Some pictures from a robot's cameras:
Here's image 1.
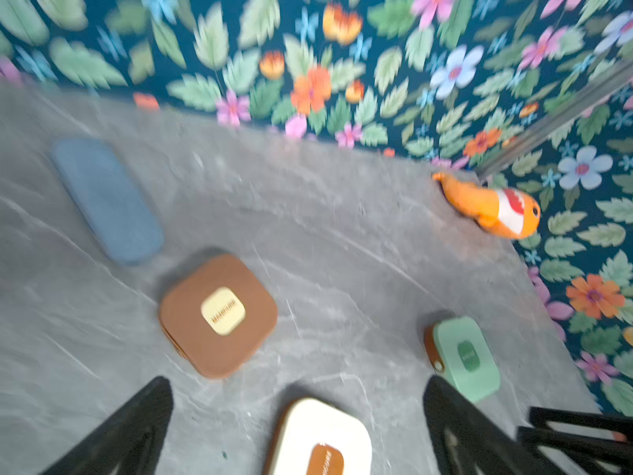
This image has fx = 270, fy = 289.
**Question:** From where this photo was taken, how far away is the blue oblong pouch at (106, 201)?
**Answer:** 27.6 cm

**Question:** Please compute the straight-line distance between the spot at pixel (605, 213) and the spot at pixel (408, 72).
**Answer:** 53.3 cm

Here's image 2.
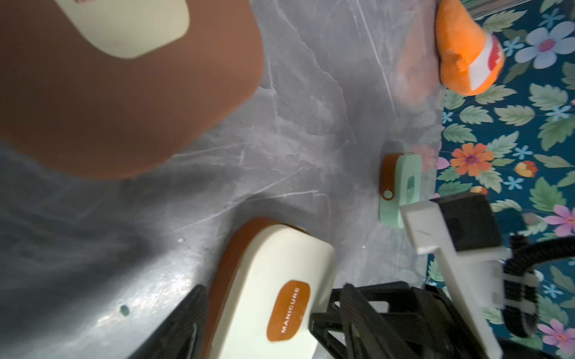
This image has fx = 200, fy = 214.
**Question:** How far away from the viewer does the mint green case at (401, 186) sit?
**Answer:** 29.1 cm

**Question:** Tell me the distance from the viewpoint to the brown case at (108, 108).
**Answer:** 6.8 cm

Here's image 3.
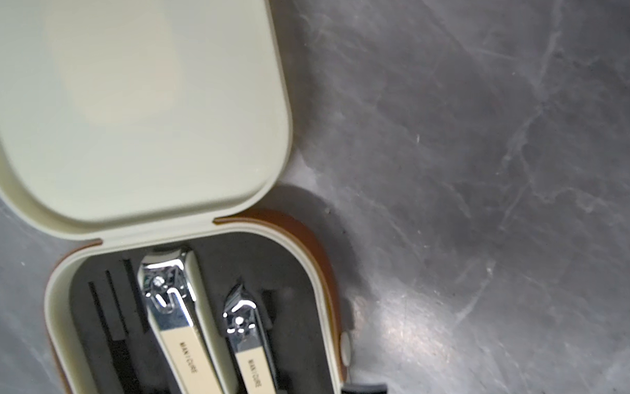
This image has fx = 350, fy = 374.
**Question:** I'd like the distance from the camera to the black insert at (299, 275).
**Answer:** 12.2 cm

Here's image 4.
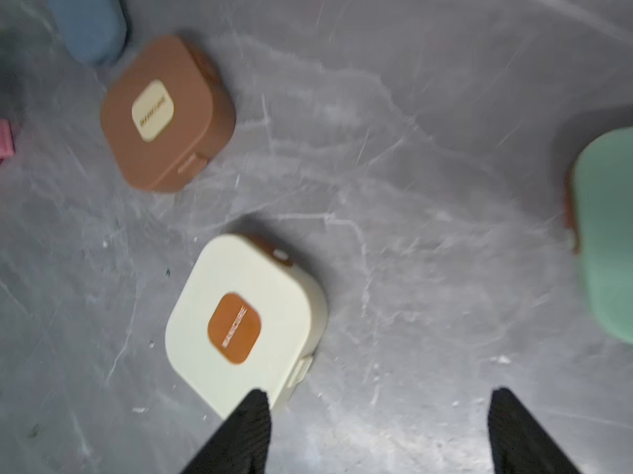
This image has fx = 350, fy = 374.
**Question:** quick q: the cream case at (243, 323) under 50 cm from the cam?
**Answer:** yes

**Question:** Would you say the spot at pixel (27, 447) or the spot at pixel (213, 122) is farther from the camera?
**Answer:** the spot at pixel (27, 447)

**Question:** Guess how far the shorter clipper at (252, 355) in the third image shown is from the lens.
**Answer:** 13.0 cm

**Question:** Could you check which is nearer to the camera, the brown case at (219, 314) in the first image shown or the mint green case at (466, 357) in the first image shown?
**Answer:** the brown case

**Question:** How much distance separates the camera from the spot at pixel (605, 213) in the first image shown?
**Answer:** 61.1 cm

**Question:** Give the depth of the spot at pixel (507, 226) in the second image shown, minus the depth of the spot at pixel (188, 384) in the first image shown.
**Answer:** 26.9 cm

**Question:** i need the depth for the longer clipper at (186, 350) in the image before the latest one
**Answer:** 13.0 cm

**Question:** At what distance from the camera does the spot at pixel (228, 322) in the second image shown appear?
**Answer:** 11.0 cm

